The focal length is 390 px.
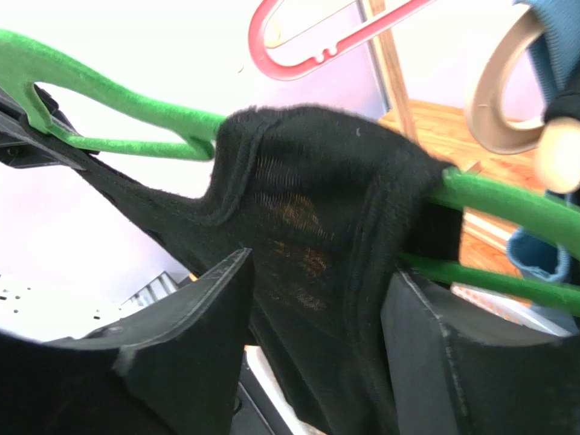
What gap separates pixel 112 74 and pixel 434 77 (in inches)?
26.94

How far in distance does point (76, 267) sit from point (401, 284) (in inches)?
32.36

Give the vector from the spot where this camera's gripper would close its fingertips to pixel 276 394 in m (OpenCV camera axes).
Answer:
(-0.025, 0.189, 0.305)

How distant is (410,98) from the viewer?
3.301ft

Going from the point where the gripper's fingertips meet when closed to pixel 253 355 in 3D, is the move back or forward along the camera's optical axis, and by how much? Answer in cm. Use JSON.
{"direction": "forward", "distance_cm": 35.2}

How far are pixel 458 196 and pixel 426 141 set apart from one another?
2.645 feet

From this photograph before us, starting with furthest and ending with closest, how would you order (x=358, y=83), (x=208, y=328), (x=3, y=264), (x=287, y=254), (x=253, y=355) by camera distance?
(x=358, y=83), (x=3, y=264), (x=253, y=355), (x=287, y=254), (x=208, y=328)

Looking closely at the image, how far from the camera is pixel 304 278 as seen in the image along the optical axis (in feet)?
0.498

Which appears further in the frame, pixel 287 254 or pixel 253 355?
pixel 253 355

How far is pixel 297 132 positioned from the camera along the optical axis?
0.122 metres

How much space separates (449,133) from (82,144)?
2.534 feet

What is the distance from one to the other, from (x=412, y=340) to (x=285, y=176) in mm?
64

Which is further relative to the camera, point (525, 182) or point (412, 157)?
point (525, 182)

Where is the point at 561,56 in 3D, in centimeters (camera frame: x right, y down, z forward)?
(11.0, -6.6, 14.9)

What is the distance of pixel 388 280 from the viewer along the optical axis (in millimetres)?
125

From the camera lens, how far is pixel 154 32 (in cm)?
70.2

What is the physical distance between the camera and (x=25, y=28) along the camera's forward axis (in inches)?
24.39

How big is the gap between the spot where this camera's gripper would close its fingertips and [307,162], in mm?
44

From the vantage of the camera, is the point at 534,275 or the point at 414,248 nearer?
the point at 414,248

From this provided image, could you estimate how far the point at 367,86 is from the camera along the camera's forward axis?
974 mm

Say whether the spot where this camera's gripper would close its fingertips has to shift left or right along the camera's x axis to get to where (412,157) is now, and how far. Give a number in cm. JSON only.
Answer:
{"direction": "right", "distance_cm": 2.5}

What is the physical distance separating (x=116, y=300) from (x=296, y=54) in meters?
0.709

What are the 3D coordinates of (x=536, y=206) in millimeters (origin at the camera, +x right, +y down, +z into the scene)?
(65, -3, 98)

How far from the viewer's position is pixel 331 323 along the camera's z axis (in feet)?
0.522

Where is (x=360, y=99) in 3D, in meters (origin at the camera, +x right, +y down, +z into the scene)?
(0.181, -0.301, 0.982)

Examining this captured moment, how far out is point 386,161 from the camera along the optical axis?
0.365ft

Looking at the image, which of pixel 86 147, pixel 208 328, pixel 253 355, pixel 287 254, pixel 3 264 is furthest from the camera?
pixel 3 264
